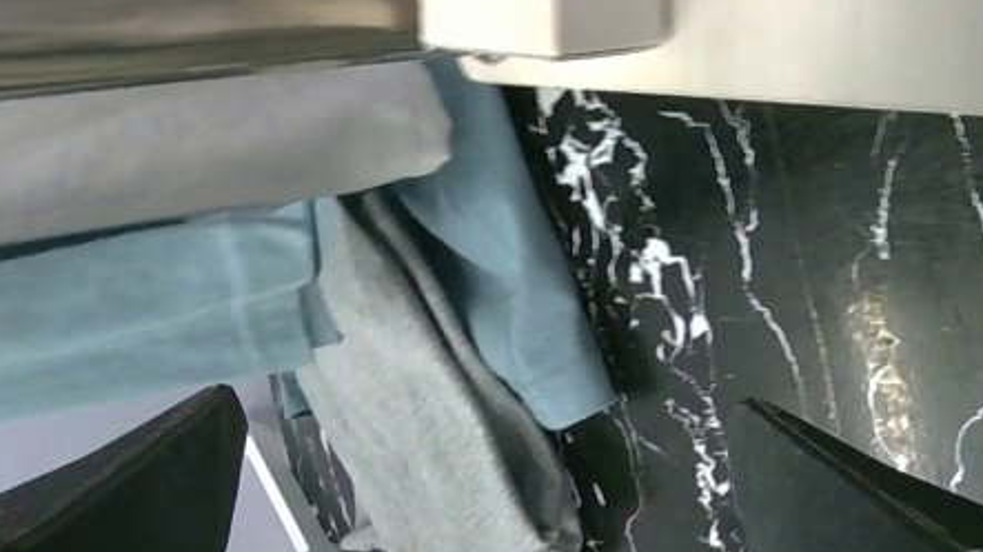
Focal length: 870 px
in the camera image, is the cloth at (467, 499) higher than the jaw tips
no
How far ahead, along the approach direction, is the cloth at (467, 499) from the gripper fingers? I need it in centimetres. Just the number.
11
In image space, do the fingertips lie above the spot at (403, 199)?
no
